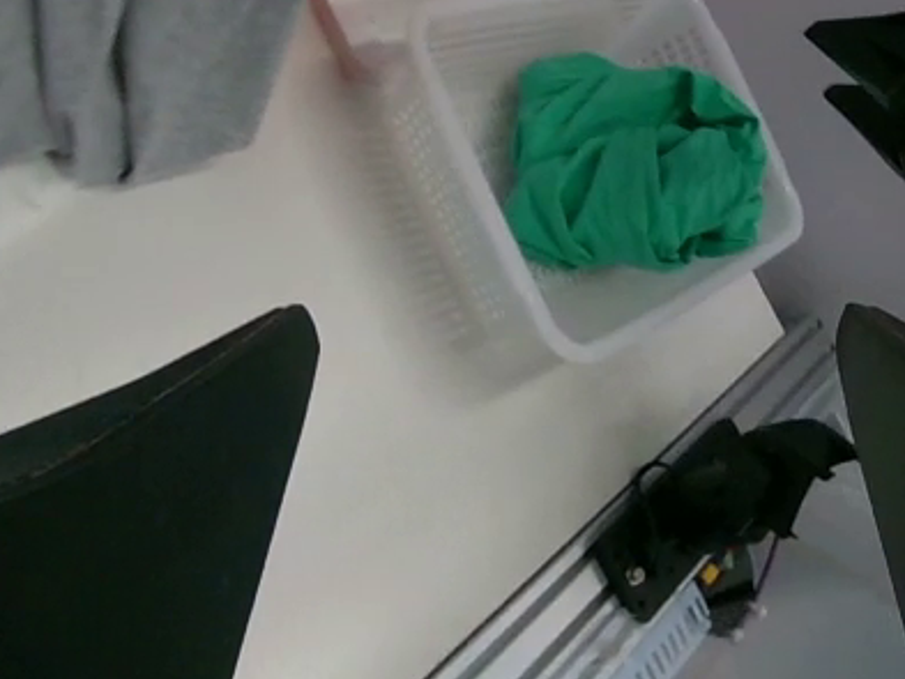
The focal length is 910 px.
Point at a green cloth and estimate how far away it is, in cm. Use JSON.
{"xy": [641, 164], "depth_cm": 67.6}
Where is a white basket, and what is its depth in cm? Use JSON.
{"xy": [473, 42], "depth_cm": 66.8}
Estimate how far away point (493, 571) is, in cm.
60.1
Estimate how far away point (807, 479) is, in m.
0.622
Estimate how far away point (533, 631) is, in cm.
60.4
